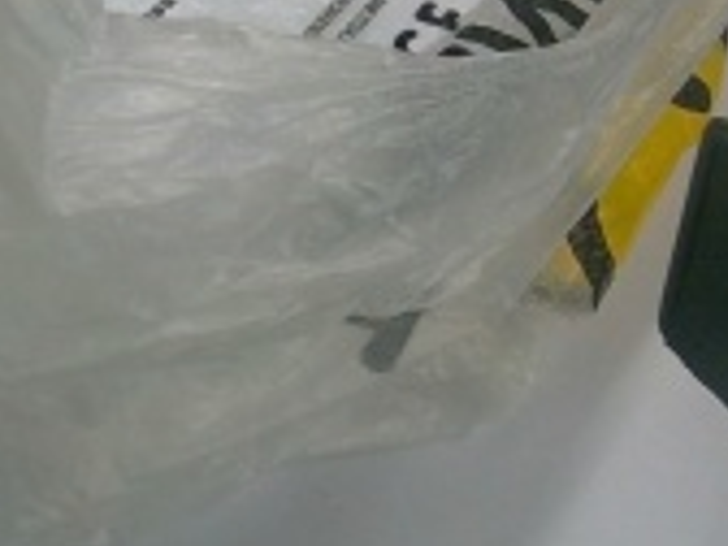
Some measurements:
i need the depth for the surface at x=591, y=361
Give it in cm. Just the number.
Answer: 18.7
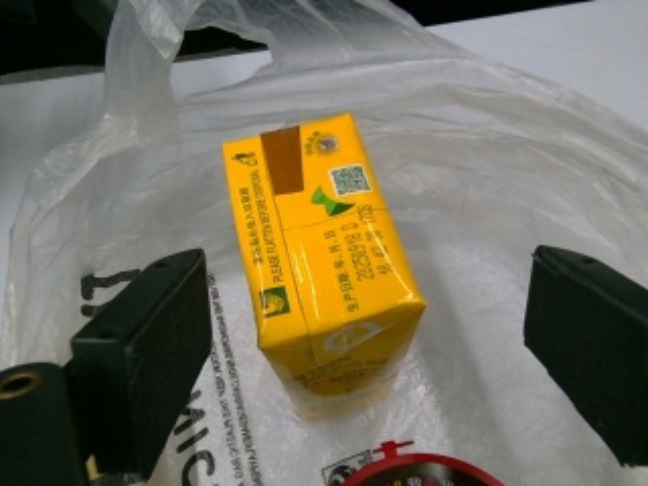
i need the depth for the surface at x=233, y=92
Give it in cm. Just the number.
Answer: 18.7
